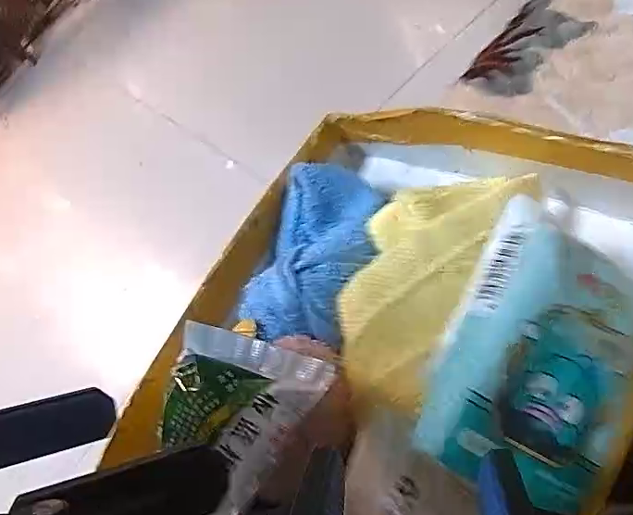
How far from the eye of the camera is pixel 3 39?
2.602 m

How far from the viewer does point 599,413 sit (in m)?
0.144

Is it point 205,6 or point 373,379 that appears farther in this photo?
point 205,6

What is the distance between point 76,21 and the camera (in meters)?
2.531

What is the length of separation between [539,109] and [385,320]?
154 mm

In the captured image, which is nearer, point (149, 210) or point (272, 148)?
point (272, 148)

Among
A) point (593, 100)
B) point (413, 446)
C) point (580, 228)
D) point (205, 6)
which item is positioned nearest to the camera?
point (413, 446)

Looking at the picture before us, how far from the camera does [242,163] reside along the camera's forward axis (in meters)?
1.100

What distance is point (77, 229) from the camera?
132.3cm

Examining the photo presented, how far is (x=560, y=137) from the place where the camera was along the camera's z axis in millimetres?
194

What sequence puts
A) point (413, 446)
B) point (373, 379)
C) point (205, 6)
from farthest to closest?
point (205, 6) > point (373, 379) > point (413, 446)

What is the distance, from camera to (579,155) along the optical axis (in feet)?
0.630

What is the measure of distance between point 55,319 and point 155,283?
32.4 centimetres

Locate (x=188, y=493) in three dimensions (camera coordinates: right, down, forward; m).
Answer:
(-0.031, 0.053, 0.123)

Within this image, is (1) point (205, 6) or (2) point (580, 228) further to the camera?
(1) point (205, 6)

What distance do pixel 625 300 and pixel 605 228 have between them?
0.216 feet

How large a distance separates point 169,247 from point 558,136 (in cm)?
95.6

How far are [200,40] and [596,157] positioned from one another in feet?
5.068

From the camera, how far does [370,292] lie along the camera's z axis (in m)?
0.185

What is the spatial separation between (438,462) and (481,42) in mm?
978

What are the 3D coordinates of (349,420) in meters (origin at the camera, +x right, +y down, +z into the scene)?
(0.009, 0.049, 0.168)

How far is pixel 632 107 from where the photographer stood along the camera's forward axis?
234 mm

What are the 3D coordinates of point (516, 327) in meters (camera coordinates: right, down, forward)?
(0.052, 0.018, 0.142)
